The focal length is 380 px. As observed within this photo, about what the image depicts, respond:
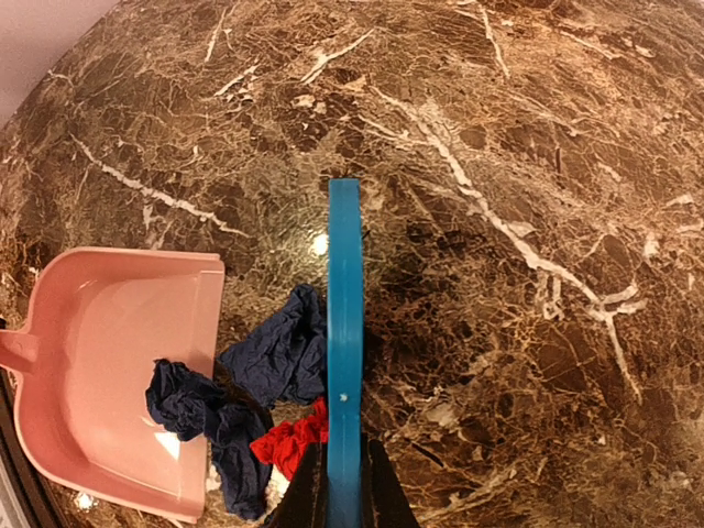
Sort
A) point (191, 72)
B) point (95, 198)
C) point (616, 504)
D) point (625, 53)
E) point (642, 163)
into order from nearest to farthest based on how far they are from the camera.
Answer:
point (616, 504) < point (642, 163) < point (625, 53) < point (95, 198) < point (191, 72)

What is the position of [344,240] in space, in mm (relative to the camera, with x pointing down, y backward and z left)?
(-6, -85, -1)

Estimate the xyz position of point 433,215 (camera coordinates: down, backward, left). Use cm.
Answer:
(-2.5, -18.4, -4.6)

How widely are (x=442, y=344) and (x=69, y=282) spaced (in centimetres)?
22.3

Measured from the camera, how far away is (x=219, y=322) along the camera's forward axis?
193mm

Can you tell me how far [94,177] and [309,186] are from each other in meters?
0.20

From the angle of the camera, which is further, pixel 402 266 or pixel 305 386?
pixel 402 266

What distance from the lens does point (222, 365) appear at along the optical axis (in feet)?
0.61

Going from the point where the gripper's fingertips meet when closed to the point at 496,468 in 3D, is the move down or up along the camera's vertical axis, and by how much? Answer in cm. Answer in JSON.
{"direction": "down", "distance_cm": 3.7}

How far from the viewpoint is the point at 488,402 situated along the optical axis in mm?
150

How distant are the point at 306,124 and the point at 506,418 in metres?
0.20

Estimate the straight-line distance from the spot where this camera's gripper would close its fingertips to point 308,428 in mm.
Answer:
50

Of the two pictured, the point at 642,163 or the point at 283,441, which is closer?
the point at 283,441

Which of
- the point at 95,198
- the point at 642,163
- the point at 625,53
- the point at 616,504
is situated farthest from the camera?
the point at 95,198

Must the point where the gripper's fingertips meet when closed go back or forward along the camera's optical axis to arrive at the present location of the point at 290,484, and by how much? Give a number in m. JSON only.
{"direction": "back", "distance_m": 0.021}

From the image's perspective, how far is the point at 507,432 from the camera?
143 millimetres

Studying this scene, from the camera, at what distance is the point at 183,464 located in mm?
171

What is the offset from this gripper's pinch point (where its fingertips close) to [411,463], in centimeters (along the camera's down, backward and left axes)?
(3.6, -5.5, -3.1)

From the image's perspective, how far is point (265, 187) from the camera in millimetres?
214

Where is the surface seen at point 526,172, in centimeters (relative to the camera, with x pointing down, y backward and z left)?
(-4.9, -17.9, -9.8)

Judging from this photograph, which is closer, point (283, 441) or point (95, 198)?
point (283, 441)

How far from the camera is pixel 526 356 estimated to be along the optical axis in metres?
0.15

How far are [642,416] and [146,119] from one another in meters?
0.39

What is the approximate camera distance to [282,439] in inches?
5.63

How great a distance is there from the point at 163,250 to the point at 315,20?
0.21 m

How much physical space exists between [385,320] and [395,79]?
5.98 inches

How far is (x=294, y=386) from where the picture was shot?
15.3 centimetres
